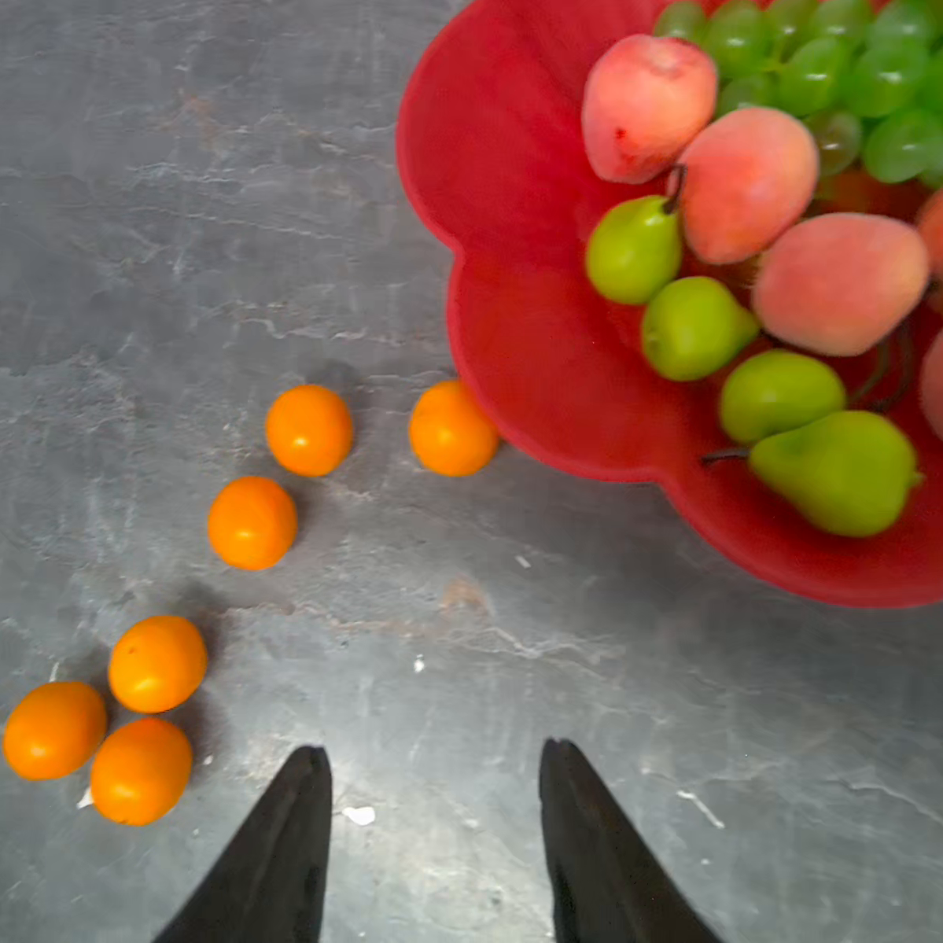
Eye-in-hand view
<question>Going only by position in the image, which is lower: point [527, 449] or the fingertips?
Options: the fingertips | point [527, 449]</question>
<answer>the fingertips</answer>
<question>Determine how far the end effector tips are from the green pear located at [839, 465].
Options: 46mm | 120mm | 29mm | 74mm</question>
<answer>120mm</answer>
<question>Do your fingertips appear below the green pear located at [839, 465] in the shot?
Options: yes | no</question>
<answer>yes</answer>
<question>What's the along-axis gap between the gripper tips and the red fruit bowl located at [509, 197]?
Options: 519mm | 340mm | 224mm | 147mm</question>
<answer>147mm</answer>
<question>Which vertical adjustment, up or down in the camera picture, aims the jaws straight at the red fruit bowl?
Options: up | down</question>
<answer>up</answer>
